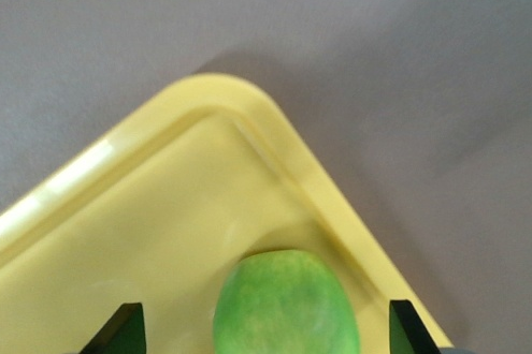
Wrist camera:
aligned with the apple within 0.012 m?
nope
How far in front of the end effector tip, along its axis, is the apple?
0.024 m
